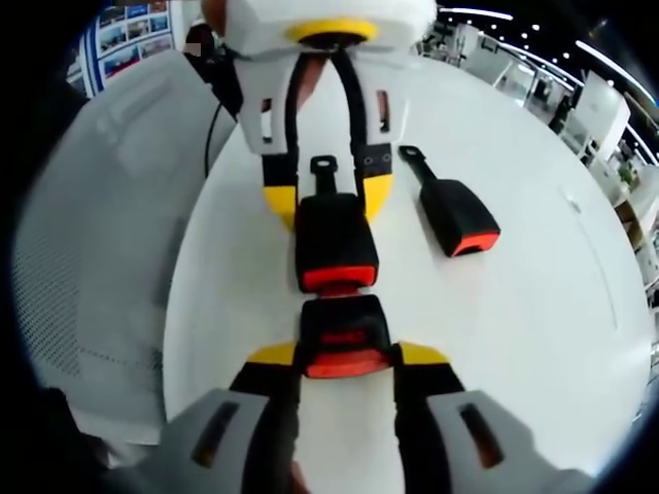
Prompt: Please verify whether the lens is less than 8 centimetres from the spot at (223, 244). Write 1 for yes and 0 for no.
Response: 0

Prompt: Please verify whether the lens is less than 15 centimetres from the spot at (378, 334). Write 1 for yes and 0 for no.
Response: 1

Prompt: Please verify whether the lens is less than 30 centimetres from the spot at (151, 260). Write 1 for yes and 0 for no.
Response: 1

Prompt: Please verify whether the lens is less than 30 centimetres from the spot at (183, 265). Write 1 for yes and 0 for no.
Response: 1

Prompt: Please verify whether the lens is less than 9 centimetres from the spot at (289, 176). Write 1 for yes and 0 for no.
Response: 0

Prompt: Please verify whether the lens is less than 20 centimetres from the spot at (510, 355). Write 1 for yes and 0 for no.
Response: 1

